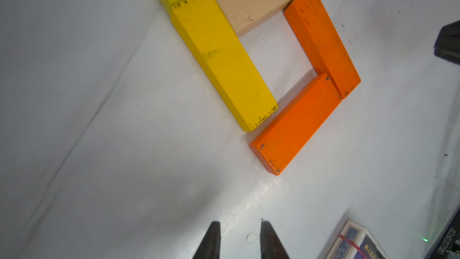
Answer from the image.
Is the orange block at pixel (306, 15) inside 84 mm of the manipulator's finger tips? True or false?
false
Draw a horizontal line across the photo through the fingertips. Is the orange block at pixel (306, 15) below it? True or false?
false
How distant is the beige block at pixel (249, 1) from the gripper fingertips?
141 mm
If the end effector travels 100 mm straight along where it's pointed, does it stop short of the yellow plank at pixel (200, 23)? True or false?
false
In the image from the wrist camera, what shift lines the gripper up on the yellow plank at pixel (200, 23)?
26 mm to the left and 96 mm up
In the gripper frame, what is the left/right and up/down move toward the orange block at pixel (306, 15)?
53 mm to the right and 104 mm up
